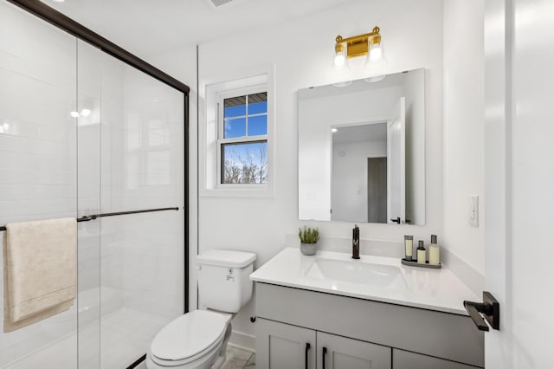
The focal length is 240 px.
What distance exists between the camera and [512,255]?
511 millimetres

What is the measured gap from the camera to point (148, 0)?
5.19ft

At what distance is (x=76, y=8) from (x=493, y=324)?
2.60 metres

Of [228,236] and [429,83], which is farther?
[228,236]

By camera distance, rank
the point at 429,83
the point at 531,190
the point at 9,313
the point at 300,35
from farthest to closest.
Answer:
the point at 300,35 > the point at 429,83 > the point at 9,313 > the point at 531,190

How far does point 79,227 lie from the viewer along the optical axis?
4.67ft

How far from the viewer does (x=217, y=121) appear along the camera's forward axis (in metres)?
2.15

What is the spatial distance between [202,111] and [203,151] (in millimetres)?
338

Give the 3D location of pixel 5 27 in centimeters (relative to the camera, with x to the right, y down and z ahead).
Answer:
(-135, -78, 121)

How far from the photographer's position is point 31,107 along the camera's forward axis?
1.37m

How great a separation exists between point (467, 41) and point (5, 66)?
2277 millimetres

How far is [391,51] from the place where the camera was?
1.51 meters

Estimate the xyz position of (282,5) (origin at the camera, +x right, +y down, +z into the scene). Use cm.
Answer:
(4, -120, 162)

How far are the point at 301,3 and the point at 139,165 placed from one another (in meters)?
1.65

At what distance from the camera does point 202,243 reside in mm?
2010

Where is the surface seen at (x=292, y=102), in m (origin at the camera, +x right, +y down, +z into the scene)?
(0.11, -0.59, 1.74)

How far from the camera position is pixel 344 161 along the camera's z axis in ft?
5.25

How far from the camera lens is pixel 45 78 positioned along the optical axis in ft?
4.75

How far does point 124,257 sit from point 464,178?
230 centimetres

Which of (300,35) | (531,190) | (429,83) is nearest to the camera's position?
(531,190)

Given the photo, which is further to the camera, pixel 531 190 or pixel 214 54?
pixel 214 54

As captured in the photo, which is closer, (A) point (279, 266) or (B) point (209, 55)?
(A) point (279, 266)

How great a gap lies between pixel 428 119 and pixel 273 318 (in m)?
1.40
